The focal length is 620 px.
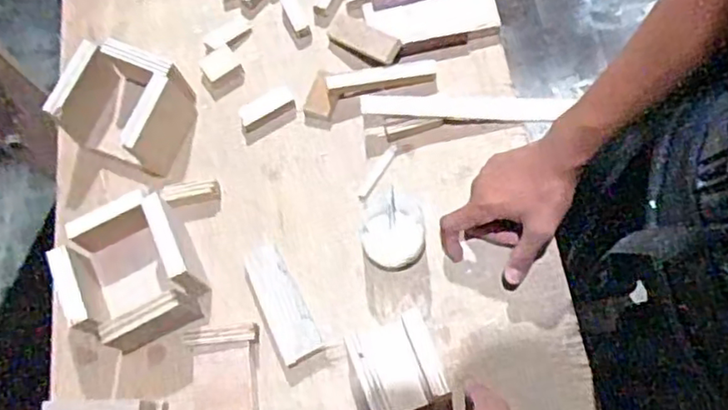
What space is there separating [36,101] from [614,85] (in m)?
0.939

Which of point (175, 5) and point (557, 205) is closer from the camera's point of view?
point (557, 205)

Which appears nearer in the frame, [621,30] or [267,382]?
[267,382]

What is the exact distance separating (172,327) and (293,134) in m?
0.242

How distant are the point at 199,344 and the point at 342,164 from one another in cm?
23.9

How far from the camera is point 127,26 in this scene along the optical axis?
74.4cm

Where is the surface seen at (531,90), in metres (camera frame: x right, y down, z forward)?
(0.401, -0.273, 1.491)

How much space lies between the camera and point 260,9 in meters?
0.754

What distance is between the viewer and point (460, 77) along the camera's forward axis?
699 millimetres

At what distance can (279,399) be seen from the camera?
0.596 m

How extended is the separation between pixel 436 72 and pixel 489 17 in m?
0.093

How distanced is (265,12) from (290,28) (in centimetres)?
3.9

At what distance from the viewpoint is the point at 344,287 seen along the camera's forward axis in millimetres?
626

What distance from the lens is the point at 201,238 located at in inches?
26.08

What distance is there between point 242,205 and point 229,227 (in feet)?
0.091

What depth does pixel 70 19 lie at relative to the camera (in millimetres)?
756

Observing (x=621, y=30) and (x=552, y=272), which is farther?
(x=621, y=30)

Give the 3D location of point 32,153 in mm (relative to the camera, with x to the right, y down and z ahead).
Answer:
(-575, -89, 1082)

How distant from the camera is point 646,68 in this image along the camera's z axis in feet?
1.554

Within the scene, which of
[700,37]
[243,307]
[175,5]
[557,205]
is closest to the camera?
[700,37]

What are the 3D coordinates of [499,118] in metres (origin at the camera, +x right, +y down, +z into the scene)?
(0.148, -0.094, 0.685)

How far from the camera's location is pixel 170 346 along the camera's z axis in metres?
0.615

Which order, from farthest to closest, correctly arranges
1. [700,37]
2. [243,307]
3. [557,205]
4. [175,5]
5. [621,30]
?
[621,30], [175,5], [243,307], [557,205], [700,37]
